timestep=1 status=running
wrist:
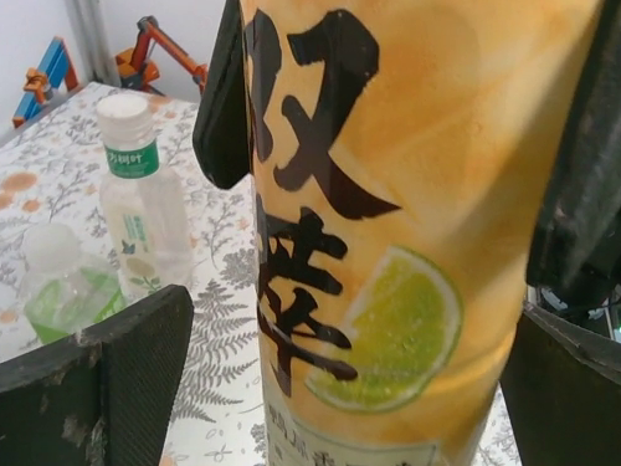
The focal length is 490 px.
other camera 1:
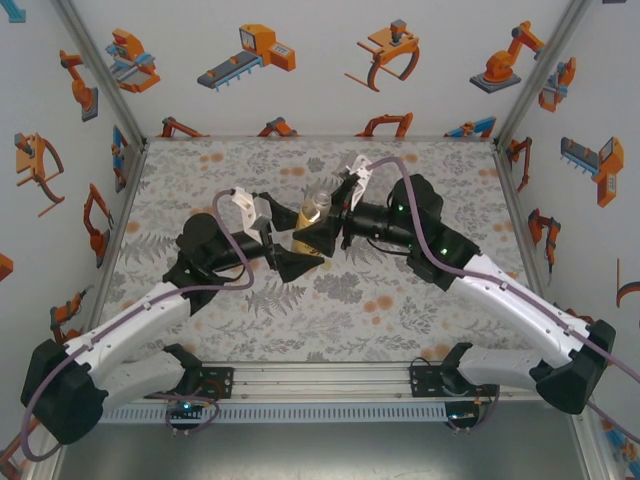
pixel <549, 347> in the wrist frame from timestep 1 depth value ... 0.103 meters.
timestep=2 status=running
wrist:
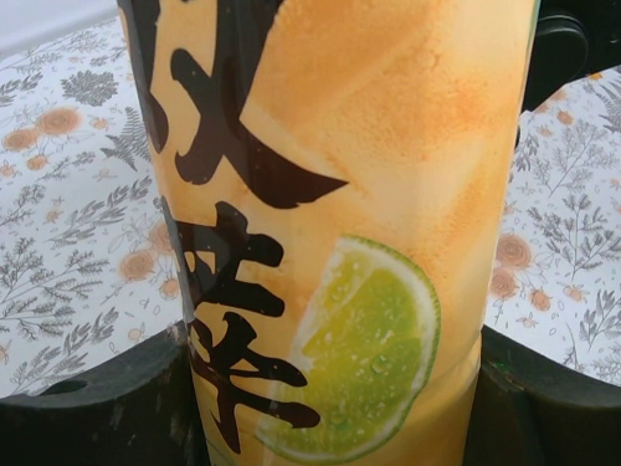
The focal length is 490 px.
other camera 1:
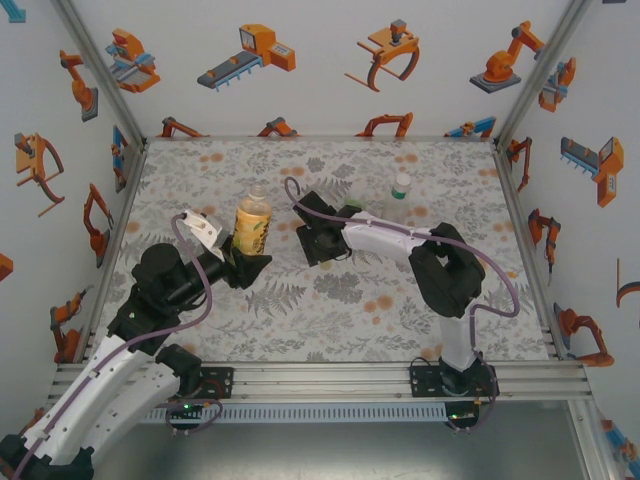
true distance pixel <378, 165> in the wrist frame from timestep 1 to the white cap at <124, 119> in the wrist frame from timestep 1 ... 0.347 meters.
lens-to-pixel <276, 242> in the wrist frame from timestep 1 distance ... 0.088 meters.
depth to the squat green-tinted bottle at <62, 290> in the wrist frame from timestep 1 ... 0.354 meters.
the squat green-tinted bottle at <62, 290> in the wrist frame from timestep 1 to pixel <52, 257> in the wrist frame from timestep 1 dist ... 0.026 meters.
